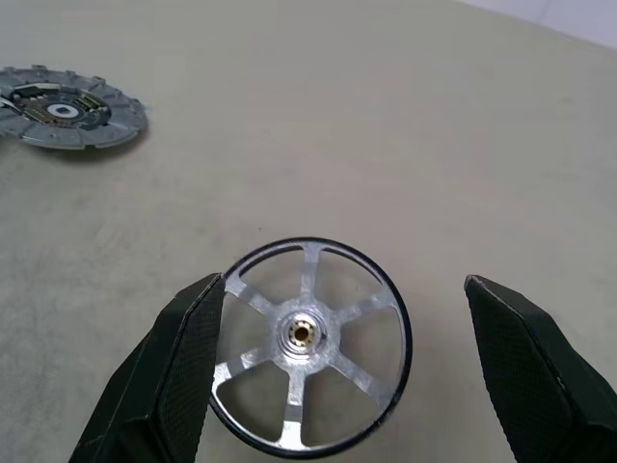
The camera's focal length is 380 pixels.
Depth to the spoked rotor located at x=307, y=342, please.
It's 12.7 cm away.
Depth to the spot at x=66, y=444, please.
It's 11.1 cm away.
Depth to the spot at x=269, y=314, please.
It's 13.6 cm away.
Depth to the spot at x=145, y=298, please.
It's 14.3 cm away.
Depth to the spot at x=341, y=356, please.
It's 12.4 cm away.
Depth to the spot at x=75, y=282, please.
It's 14.4 cm away.
